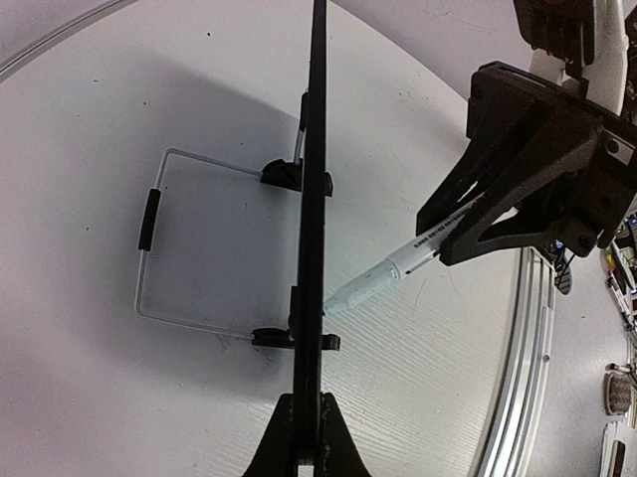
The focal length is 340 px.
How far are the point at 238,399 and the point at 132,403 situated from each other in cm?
8.4

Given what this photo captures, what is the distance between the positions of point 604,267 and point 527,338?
1.536ft

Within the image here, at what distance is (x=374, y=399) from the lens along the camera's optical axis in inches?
11.29

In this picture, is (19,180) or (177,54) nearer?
(19,180)

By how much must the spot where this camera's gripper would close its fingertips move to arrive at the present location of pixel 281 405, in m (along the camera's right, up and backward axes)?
(-0.008, 0.005, 0.011)

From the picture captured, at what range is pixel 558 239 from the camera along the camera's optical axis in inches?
5.50

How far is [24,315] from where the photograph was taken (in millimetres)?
197

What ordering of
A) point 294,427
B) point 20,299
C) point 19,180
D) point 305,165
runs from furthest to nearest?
1. point 19,180
2. point 20,299
3. point 305,165
4. point 294,427

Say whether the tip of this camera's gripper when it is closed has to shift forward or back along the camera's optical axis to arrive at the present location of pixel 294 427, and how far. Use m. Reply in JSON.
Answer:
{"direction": "back", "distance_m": 0.026}

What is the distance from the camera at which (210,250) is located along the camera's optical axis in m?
0.284

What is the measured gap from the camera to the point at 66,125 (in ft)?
0.878

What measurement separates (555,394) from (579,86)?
1.549ft

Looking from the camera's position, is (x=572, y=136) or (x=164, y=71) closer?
(x=572, y=136)

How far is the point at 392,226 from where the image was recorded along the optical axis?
37.7 cm

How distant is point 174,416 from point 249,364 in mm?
75

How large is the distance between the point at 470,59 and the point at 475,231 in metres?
0.605

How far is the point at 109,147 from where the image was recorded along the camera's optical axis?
280 mm

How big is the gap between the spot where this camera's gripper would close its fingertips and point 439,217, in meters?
0.082

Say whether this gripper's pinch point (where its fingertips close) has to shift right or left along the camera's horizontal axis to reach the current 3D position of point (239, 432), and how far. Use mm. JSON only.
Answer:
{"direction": "left", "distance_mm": 56}

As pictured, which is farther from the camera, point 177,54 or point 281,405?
point 177,54

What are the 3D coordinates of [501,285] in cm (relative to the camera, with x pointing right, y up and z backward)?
(26.7, -7.5, -41.9)

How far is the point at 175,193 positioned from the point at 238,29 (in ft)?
0.931

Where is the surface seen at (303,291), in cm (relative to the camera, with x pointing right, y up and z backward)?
(-0.2, -1.3, -7.6)

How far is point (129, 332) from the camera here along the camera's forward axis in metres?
0.231

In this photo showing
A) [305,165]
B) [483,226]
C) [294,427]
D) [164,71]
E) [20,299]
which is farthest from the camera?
[164,71]

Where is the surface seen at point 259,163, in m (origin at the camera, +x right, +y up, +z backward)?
(-0.052, 0.070, -0.339)

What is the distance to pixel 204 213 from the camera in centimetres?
29.5
